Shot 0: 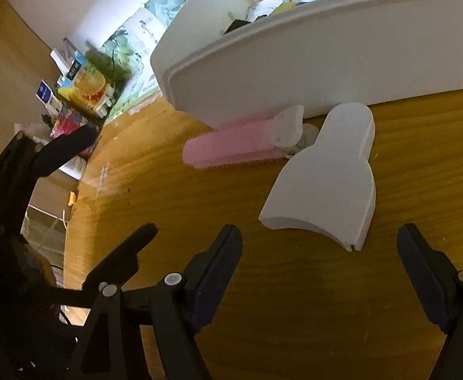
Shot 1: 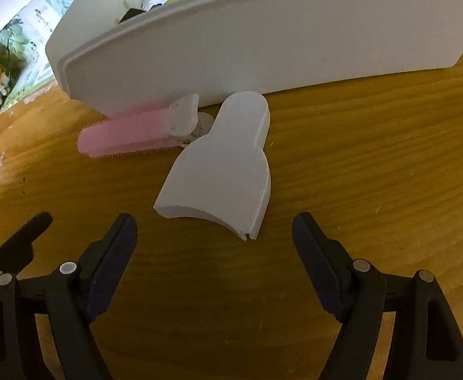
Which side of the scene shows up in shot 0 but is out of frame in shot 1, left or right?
left

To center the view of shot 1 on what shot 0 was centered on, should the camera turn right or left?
left

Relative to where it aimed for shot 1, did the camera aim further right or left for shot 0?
left

